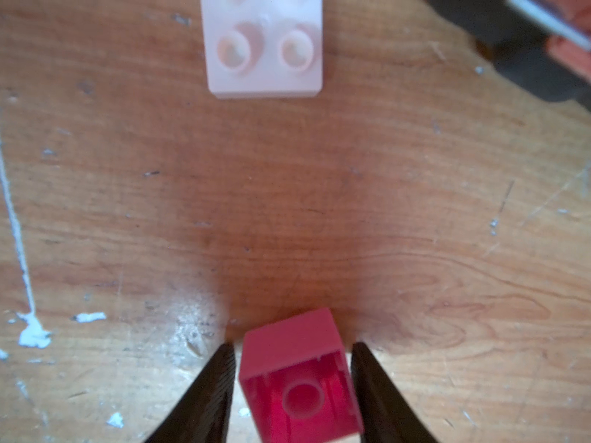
Operator: What distance separates the surface at column 203, row 312 from the camera?
Robot: 92 mm
Operator: closer one? the surface at column 402, row 329 / the surface at column 202, row 165
Robot: the surface at column 202, row 165
Operator: What is the distance between the camera and the surface at column 274, row 409?
Robot: 78 mm
Operator: Say how far the surface at column 547, row 366 is from the surface at column 283, row 177.
Robot: 140 mm
Operator: Of the two, the surface at column 116, row 169 and the surface at column 547, row 366, which one is farther back?
Robot: the surface at column 547, row 366
